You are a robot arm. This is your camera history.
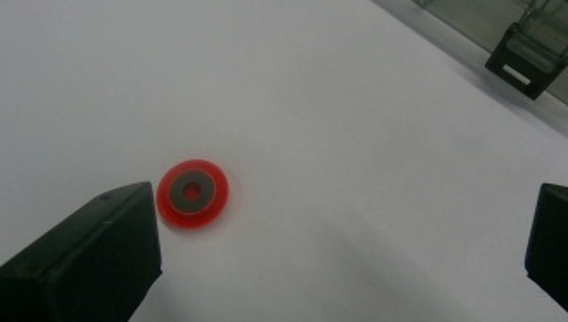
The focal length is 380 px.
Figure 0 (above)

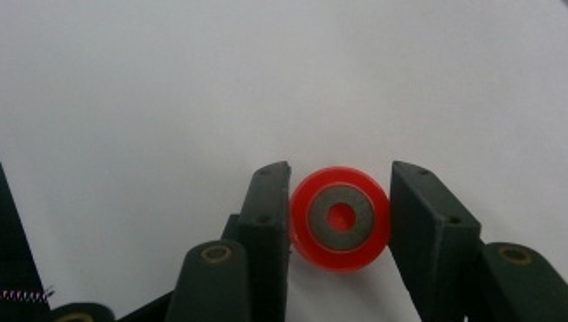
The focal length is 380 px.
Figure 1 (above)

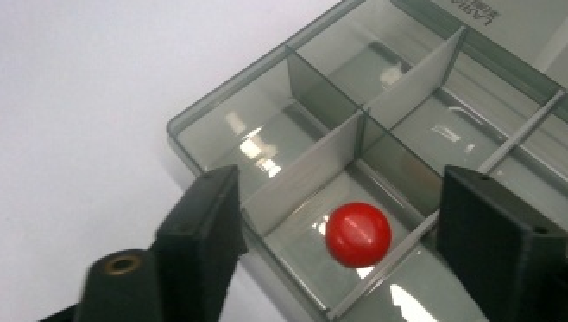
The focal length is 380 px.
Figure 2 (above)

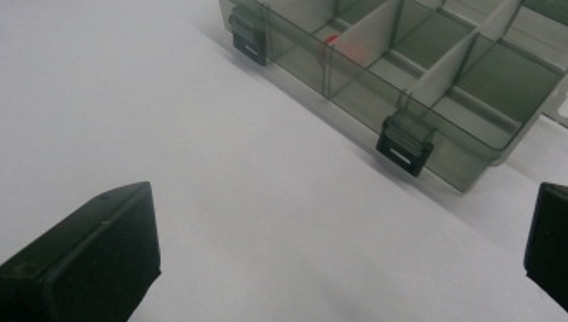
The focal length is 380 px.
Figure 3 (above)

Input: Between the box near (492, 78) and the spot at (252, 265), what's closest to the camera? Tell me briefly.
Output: That would be the spot at (252, 265).
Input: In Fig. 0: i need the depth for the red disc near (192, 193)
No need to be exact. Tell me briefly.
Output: Depth: 15 centimetres.
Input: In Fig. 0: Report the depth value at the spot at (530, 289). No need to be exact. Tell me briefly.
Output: About 13 centimetres from the camera.
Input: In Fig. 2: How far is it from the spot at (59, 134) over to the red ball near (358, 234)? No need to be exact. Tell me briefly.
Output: 17 centimetres or so.
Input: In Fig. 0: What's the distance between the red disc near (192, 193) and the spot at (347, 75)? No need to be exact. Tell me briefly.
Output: About 9 centimetres apart.
